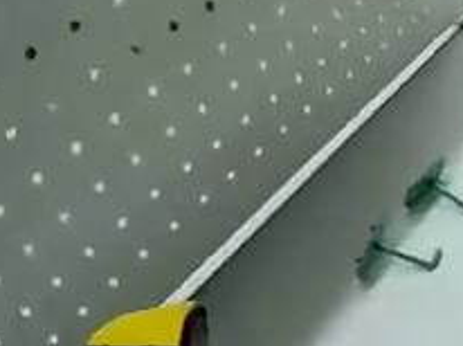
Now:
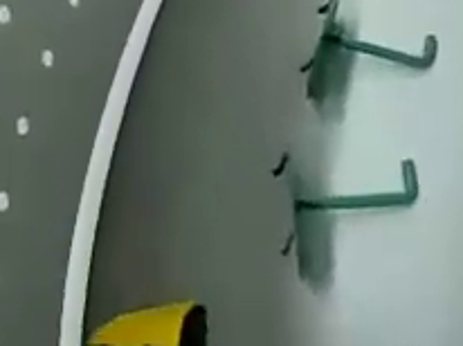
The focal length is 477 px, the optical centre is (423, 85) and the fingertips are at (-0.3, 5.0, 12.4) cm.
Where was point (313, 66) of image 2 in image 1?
[414, 192]
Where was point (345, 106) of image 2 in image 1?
[423, 217]
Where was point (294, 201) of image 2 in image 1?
[373, 244]
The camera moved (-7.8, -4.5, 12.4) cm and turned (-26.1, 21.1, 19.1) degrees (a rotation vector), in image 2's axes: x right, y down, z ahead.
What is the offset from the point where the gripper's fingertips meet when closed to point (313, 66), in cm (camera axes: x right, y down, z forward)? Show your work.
In image 1: (414, 192)
Lens distortion: small
Corrected for the turn = (414, 192) rotated by (26.1, -21.1, -19.1) degrees = (230, 1)
Disparity in x = 230 - 313 = -83 px
Pixels from centre = 230 - 423 = -193 px
Depth = (focal length * move right - pixels from centre * move ahead) / disparity = (477 * (-7.8) - (-193) * 12.4) / (-83) = (-3720.6 - (-2393.2)) / (-83) = -1327.4 / (-83) = 16.0 cm
Right of the camera = (x - centre x) * depth / focal length = (313 - 423) * 16.0 / 477 = -3.7 cm
Down from the camera = (y - centre y) * depth / focal length = (66 - 85) * 16.0 / 477 = -0.6 cm
From the fingertips = (right, down, depth) - fingertips = (-3.7, -0.6, 16.0) - (-0.3, 5.0, 12.4) = (-3.4, -5.6, 3.6) cm
Would closing now pinch that exact spot? no
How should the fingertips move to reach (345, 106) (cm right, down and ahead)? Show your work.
In image 1: (423, 217)
Lens distortion: small
Corrected for the turn = (423, 217) rotated by (26.1, -21.1, -19.1) degrees = (250, 22)
Disparity in x = 250 - 345 = -95 px
Pixels from centre = 250 - 423 = -173 px
Depth = (focal length * move right - pixels from centre * move ahead) / disparity = (477 * (-7.8) - (-173) * 12.4) / (-95) = (-3720.6 - (-2145.2)) / (-95) = -1575.4 / (-95) = 16.6 cm
Right of the camera = (x - centre x) * depth / focal length = (345 - 423) * 16.6 / 477 = -2.7 cm
Down from the camera = (y - centre y) * depth / focal length = (106 - 85) * 16.6 / 477 = 0.7 cm
From the fingertips = (right, down, depth) - fingertips = (-2.7, 0.7, 16.6) - (-0.3, 5.0, 12.4) = (-2.4, -4.3, 4.2) cm
Would closing now pinch that exact spot? no
